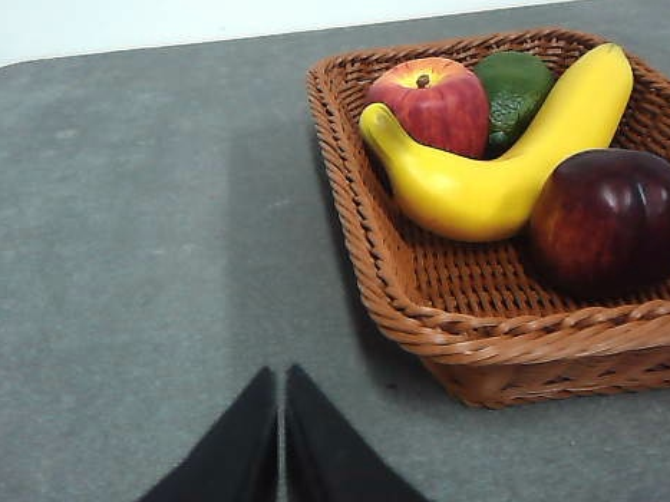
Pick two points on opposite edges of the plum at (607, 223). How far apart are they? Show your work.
Real size ~ 6.2 cm
Endpoints: (607, 149), (607, 297)
Size in pixels = 297 - 149 = 148 px
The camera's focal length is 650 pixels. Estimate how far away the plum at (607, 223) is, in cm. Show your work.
Depth = focal length * real size / size in pixels = 650 * 6.2 / 148 = 27.2 cm
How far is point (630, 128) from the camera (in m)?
0.369
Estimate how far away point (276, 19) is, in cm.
69.7
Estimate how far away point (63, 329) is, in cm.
32.2
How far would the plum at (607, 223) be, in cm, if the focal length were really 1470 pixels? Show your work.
Depth = focal length * real size / size in pixels = 1470 * 6.2 / 148 = 61.6 cm
